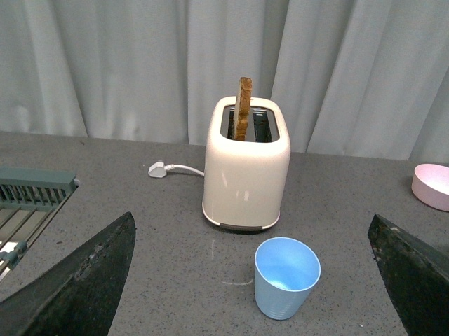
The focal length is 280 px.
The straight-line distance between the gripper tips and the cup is 30.6 cm.
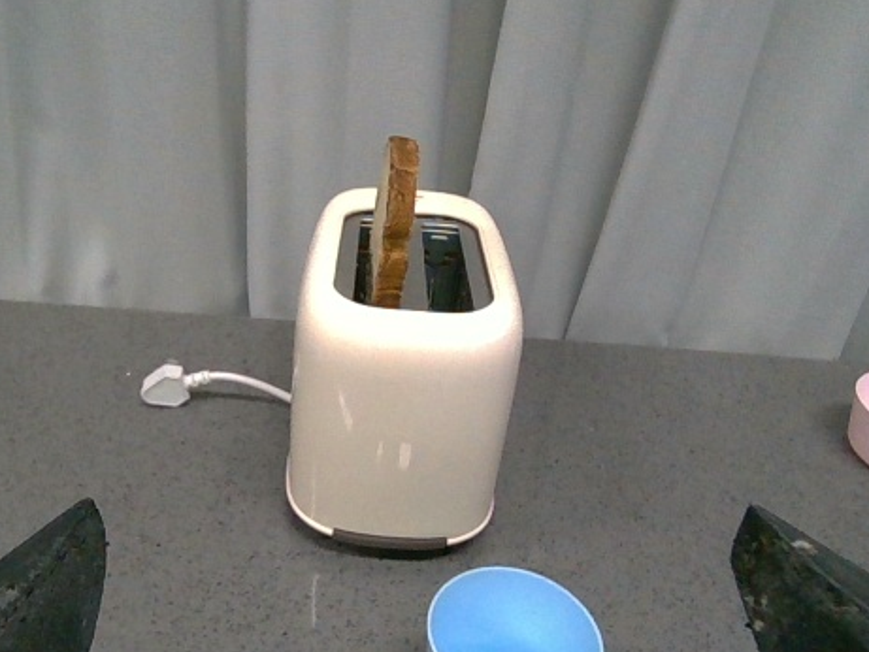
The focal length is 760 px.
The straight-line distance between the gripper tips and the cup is 30.2 cm.
